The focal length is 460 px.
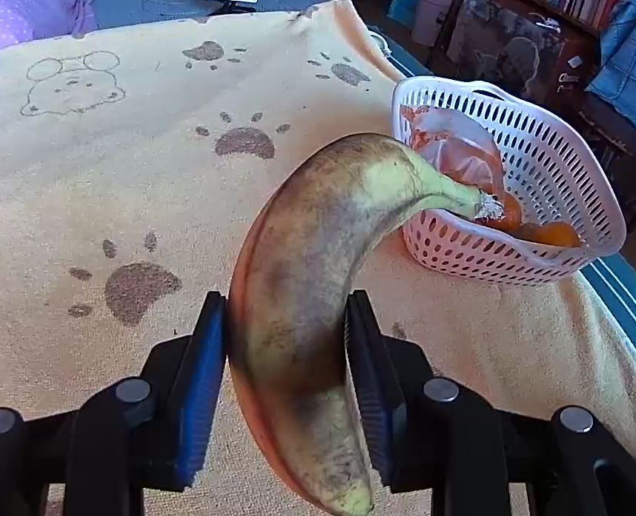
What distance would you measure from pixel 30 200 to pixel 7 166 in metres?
0.049

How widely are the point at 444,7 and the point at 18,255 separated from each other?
106.80 inches

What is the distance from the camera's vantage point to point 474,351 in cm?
26.1

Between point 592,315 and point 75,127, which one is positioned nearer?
point 592,315

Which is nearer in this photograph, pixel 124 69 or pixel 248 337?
pixel 248 337

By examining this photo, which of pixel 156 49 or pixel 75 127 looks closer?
pixel 75 127

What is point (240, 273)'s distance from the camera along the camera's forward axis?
0.379ft

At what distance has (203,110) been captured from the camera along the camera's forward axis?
0.357 m

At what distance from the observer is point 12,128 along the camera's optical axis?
0.306 m

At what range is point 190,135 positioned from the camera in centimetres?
33.2

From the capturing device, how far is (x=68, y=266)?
24.5 cm

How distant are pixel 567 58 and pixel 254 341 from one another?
1.915 metres

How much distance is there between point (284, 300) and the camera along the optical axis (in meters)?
0.111

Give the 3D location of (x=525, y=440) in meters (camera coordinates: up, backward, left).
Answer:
(-0.036, -0.075, -0.039)

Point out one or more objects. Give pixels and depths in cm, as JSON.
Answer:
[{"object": "brown-spotted yellow banana", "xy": [313, 284], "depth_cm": 11.3}, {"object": "white perforated plastic basket", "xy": [551, 158], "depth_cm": 33.9}, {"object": "yellow paw-print towel", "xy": [10, 218], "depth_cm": 24.6}]

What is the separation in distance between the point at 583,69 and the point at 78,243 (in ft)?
6.585

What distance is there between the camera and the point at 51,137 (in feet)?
1.009

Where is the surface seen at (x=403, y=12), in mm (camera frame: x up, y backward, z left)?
(1609, -2682, -598)
